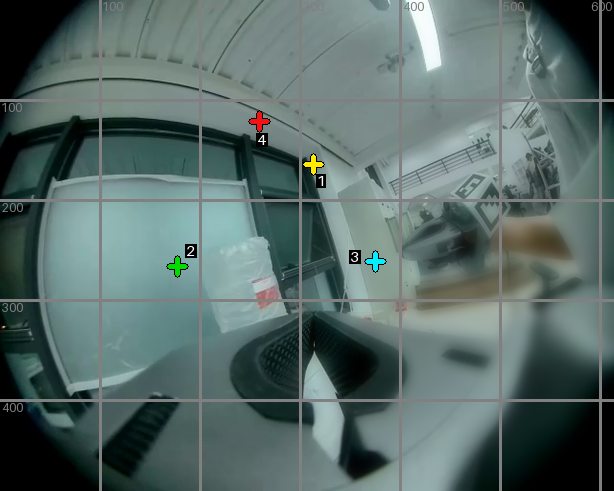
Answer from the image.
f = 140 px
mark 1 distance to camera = 1.87 m.
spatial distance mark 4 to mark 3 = 1.88 m.
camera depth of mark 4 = 1.14 m.
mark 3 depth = 1.48 m.
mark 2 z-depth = 0.71 m.
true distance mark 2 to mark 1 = 1.91 m.
